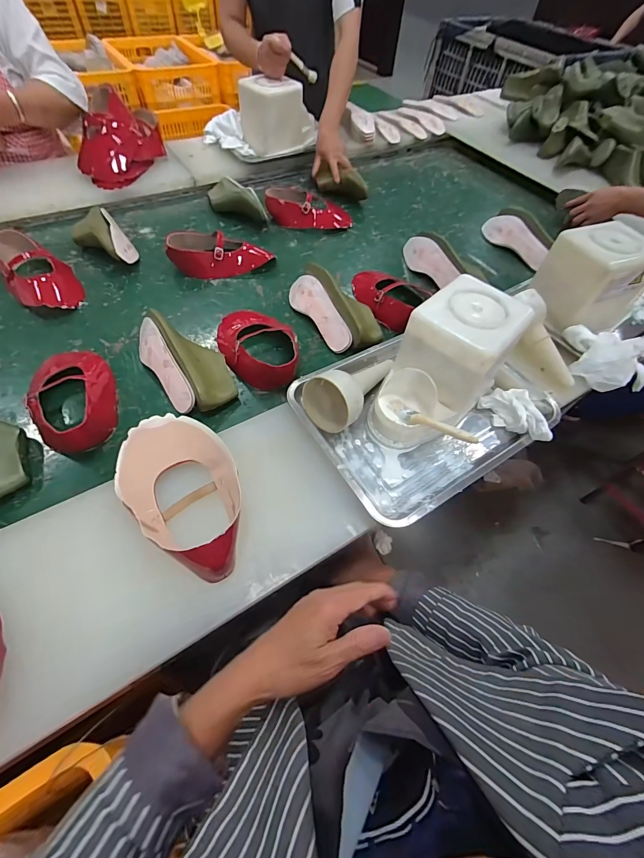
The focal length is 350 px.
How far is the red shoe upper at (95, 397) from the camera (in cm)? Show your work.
Opposite edges: (71, 351), (71, 455)
True size ≈ 18.0 cm
Size in the image = 455 − 351 = 104 px
Distance from the camera = focal length × true size / size in the image = 350 × 18.0 / 104 = 60.6 cm
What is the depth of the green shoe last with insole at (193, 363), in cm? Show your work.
Opposite edges: (149, 309), (219, 408)
True size ≈ 22.3 cm
Size in the image = √((219 − 149)² + (408 − 309)²) = 121 px
Distance from the camera = focal length × true size / size in the image = 350 × 22.3 / 121 = 64.5 cm
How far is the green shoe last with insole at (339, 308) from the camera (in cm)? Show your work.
Opposite edges: (300, 276), (370, 346)
True size ≈ 21.4 cm
Size in the image = √((370 − 300)² + (346 − 276)²) = 99 px
Distance from the camera = focal length × true size / size in the image = 350 × 21.4 / 99 = 75.7 cm
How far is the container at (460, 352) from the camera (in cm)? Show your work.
Opposite edges: (492, 286), (388, 447)
True size ≈ 29.2 cm
Size in the image = √((492 − 388)² + (447 − 286)²) = 192 px
Distance from the camera = focal length × true size / size in the image = 350 × 29.2 / 192 = 53.2 cm
